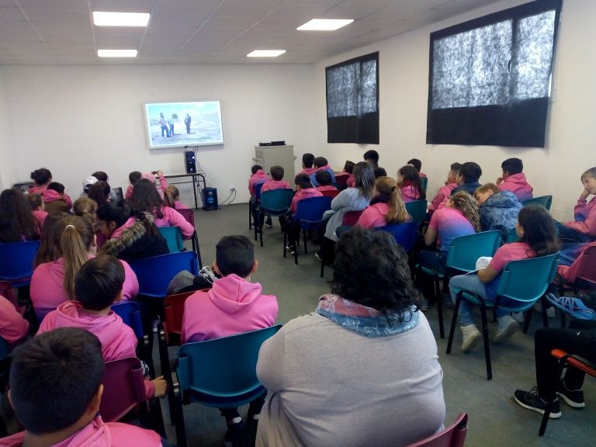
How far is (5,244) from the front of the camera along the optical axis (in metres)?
3.31

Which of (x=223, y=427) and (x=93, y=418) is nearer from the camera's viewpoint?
(x=93, y=418)

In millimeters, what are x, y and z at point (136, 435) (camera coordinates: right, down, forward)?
(-402, 530, 1023)

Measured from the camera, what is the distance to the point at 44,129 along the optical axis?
761 centimetres

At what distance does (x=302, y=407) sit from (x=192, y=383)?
0.82 metres

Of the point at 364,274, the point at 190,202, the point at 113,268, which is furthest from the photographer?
the point at 190,202

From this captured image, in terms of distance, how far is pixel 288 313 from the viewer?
12.0 ft

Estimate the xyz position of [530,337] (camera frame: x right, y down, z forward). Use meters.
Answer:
(1.75, 0.86, 3.09)

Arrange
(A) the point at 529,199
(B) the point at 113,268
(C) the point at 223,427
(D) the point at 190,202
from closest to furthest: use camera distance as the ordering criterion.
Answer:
(B) the point at 113,268 < (C) the point at 223,427 < (A) the point at 529,199 < (D) the point at 190,202

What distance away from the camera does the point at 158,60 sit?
7.66 meters

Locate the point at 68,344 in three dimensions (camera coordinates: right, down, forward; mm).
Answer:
(-548, 290, 979)

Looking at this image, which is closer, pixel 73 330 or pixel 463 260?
pixel 73 330

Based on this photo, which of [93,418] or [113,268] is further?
[113,268]

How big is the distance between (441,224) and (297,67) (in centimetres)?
692

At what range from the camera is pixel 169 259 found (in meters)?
2.80

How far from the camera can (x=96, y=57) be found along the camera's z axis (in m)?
6.93

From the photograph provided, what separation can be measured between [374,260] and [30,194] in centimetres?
407

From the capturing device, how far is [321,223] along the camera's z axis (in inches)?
192

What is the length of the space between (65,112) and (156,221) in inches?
216

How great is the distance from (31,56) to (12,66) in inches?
43.0

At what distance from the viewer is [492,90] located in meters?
4.88

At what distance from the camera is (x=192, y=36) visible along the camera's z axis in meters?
5.65

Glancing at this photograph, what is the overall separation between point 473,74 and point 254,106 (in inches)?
197
